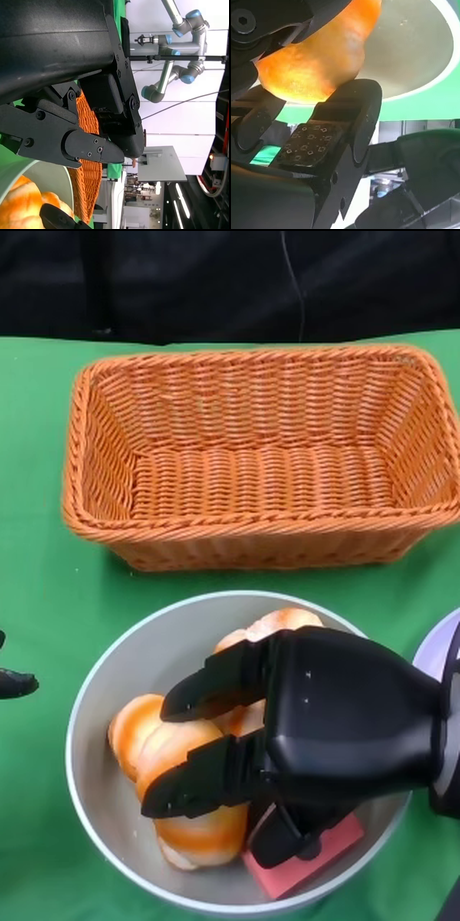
Find out if the spot at x=439, y=153 is farther than 100 mm from the camera
Yes or no? -> yes
How far is the spot at x=454, y=141 from me, looking through this camera? -> about 224 mm
What's the z-distance of the spot at x=445, y=137 from the camera? -> about 230 mm
For this image, determine the depth of the spot at x=405, y=196. -> about 198 mm
Say the depth of the spot at x=378, y=68. -> about 218 mm
What is the Euclidean distance between the spot at x=405, y=196 and the spot at x=378, y=68? -> about 85 mm
Give me the direct distance from the spot at x=454, y=141 to the spot at x=439, y=153. -> about 15 mm
